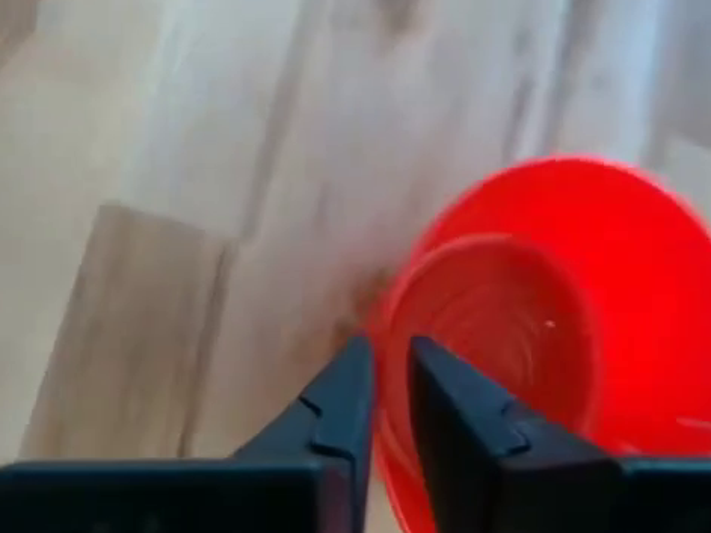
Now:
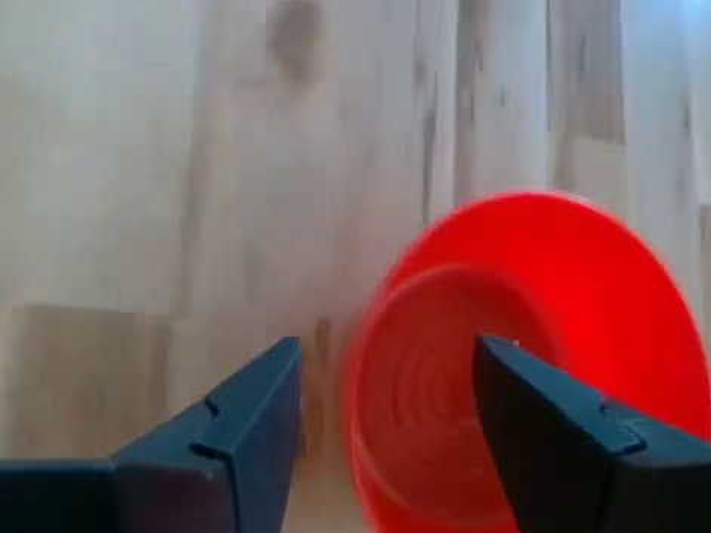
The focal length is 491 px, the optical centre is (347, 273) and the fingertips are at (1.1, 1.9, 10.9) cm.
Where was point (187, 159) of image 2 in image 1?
[277, 84]
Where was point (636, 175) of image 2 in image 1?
out of view
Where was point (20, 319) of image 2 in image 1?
[96, 217]
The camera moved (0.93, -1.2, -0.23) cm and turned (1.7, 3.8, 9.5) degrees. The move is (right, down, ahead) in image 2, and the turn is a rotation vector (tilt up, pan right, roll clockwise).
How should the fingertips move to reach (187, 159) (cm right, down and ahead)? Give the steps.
Match in image 1: (277, 84)
Lens distortion: small
Corrected for the turn = (277, 84) rotated by (-1.7, -3.8, -9.5) degrees = (215, 115)
Disparity in y = 115 - 159 = -44 px
Pixels from centre = 115 - 273 = -158 px
Depth = (focal length * move down - pixels from centre * move ahead) / disparity = (491 * (-1.2) - (-158) * (-0.23)) / (-44) = (-589.2 - 36.34) / (-44) = -625.54 / (-44) = 14.2 cm
Right of the camera = (x - centre x) * depth / focal length = (187 - 347) * 14.2 / 491 = -4.6 cm
Down from the camera = (y - centre y) * depth / focal length = (159 - 273) * 14.2 / 491 = -3.3 cm
Offset = (right, down, depth) - fingertips = (-4.6, -3.3, 14.2) - (1.1, 1.9, 10.9) = (-5.7, -5.2, 3.3) cm
Is that point where the fingertips would close? no
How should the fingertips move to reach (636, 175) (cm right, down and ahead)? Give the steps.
Match in image 1: out of view, so can't triangulate
Estimated depth ≈ 21.1 cm
Right of the camera = (x - centre x) * depth / focal length = (636 - 347) * 21.1 / 491 = 12.4 cm
Down from the camera = (y - centre y) * depth / focal length = (175 - 273) * 21.1 / 491 = -4.2 cm
Offset = (right, down, depth) - fingertips = (12.4, -4.2, 21.1) - (1.1, 1.9, 10.9) = (11.3, -6.1, 10.2) cm
Is that point where the fingertips would close? no
